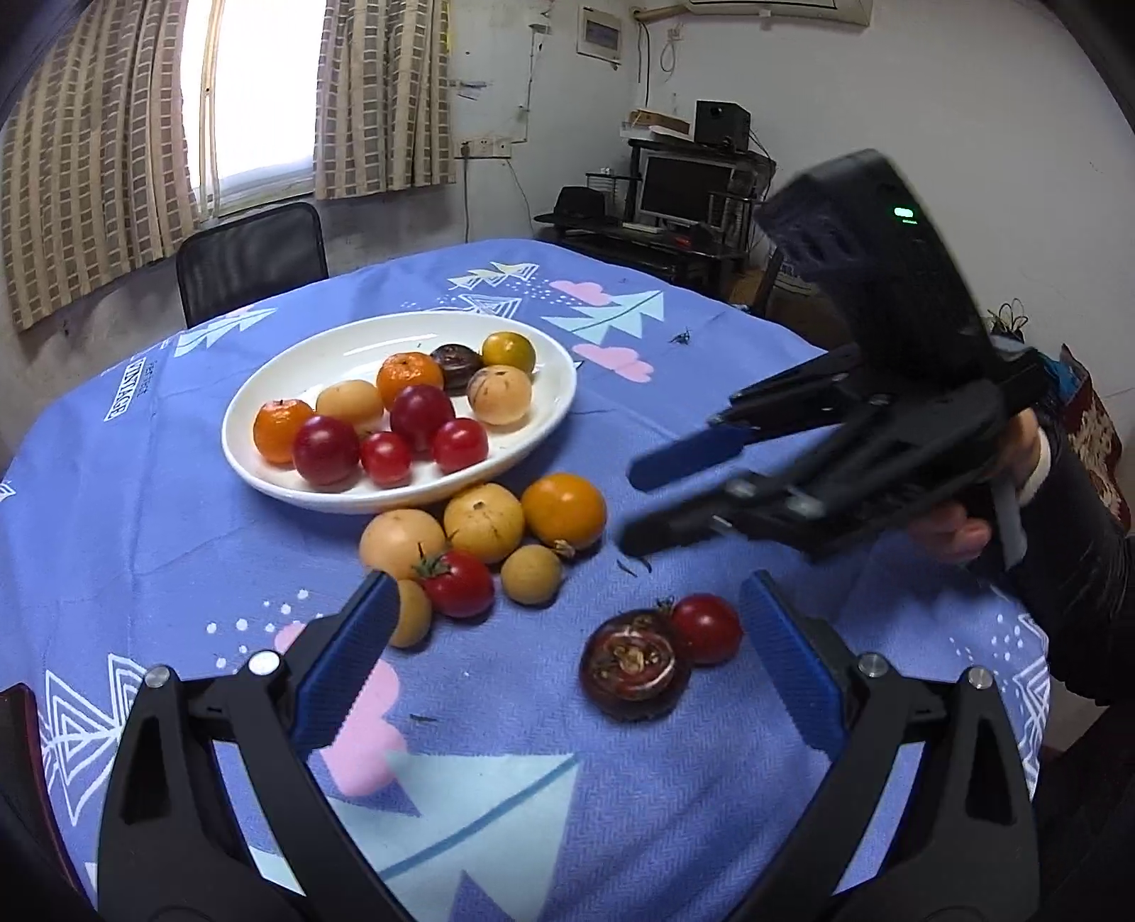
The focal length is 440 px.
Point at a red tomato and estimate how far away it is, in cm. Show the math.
Pixel: (462, 440)
Endpoints: (432, 454), (486, 433)
Size in pixels = sqrt((486 - 432)^2 + (454 - 433)^2) = 58 px
Actual size ≈ 3.2 cm
Distance = focal length * actual size / size in pixels = 440 * 3.2 / 58 = 24.3 cm
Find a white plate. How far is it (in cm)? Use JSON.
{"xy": [352, 350], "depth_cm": 35.0}
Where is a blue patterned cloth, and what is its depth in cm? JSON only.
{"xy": [522, 805], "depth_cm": 11.2}
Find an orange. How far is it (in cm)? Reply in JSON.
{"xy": [277, 420], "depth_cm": 22.3}
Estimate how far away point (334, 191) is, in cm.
97.9
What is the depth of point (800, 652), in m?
0.076
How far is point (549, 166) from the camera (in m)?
1.510
